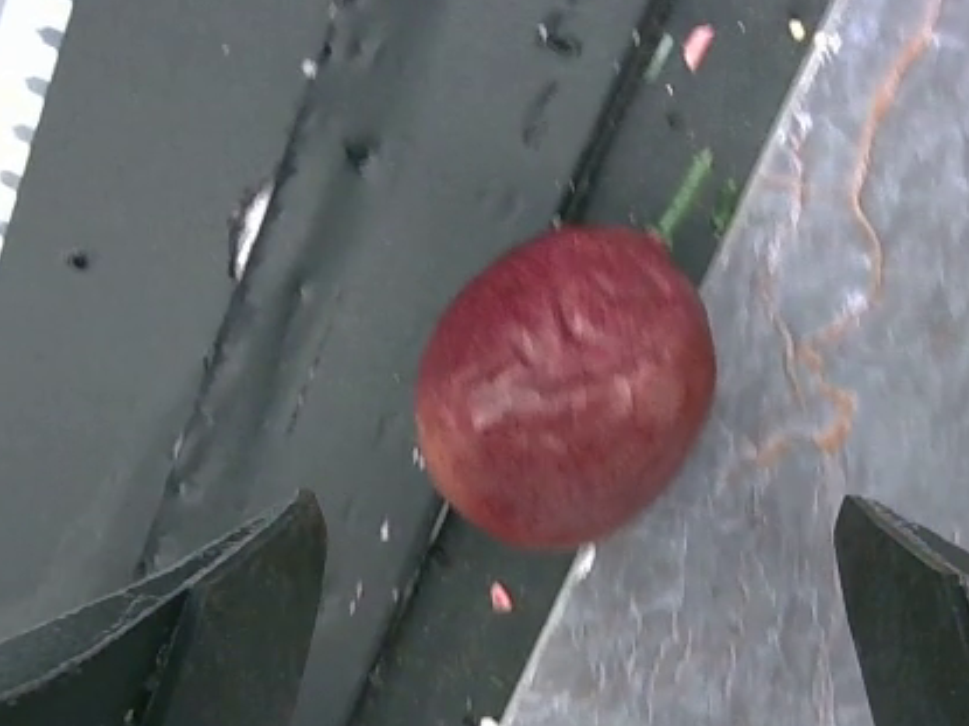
In the approach direction, what's the distance between the fingertips and the round dark red fruit? Use a full sentence.
The approach depth from the fingertips to the round dark red fruit is about 2.7 centimeters.

how far left-right is the black rail relative to the hand
Use a full sentence.
The left/right gap between the gripper fingers and the black rail measures 5.8 centimeters left.

If I'm looking through this camera, how far away is the black rail? Use a full sentence.
The range from the camera to the black rail is 20.0 centimeters.

lateral offset of the round dark red fruit from the gripper fingers? Use a full sentence.
Measured sideways from the fingers, the position of the round dark red fruit is 0.3 centimeters left.

